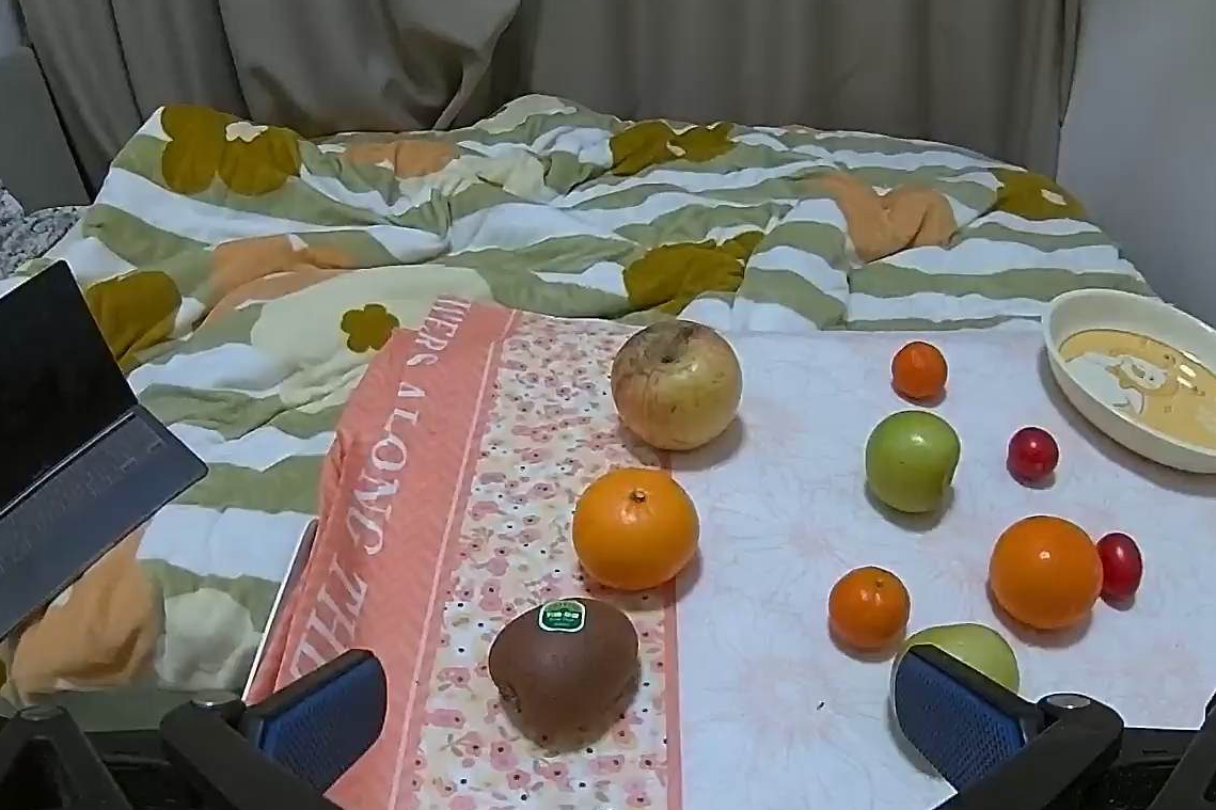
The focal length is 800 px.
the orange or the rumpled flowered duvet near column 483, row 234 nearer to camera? The orange
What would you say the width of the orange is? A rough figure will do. Around 6 cm
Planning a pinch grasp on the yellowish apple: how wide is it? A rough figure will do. Around 7 cm
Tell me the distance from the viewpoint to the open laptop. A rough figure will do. Around 70 cm
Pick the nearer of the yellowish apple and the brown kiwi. The brown kiwi
